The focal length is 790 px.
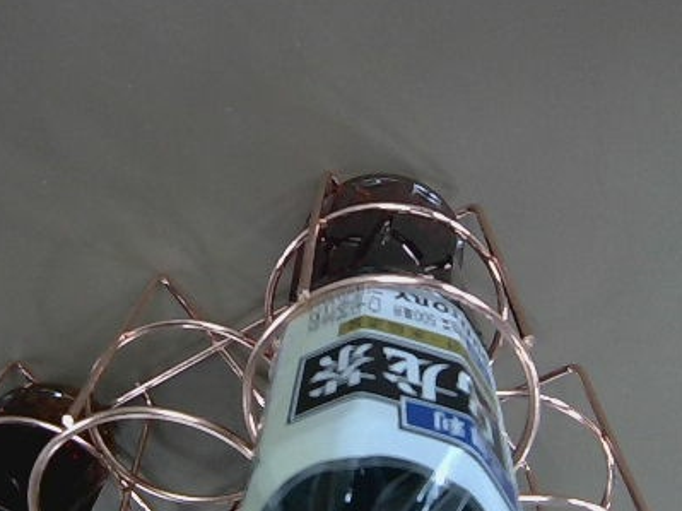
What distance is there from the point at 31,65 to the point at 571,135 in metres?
0.215

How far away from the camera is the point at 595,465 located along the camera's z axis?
40.6 cm

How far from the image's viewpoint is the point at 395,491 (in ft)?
0.528

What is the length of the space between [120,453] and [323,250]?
0.612 ft

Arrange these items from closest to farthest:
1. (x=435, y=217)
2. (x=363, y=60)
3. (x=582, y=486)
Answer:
(x=435, y=217) < (x=363, y=60) < (x=582, y=486)

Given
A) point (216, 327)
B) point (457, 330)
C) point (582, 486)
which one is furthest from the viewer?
point (582, 486)

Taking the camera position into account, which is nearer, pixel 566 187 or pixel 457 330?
pixel 457 330

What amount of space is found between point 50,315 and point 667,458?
307 millimetres

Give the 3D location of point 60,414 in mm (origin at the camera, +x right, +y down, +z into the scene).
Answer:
(-124, 70, 342)

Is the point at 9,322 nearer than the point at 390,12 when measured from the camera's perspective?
No

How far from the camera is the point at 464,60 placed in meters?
0.307

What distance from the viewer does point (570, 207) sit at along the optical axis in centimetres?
33.8

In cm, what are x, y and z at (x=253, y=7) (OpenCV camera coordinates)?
(-3.3, -9.3, 29.4)

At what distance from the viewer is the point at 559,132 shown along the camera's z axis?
322 mm

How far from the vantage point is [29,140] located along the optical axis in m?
0.316

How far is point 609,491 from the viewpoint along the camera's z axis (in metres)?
0.399

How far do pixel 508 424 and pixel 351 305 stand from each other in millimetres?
208

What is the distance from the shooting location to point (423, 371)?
187 millimetres

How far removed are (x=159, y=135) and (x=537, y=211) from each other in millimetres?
160

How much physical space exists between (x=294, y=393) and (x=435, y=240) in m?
0.111

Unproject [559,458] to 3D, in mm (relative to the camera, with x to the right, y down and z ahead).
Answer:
(108, 101, 403)

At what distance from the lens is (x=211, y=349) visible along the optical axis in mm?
364

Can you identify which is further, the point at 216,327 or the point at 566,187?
the point at 216,327
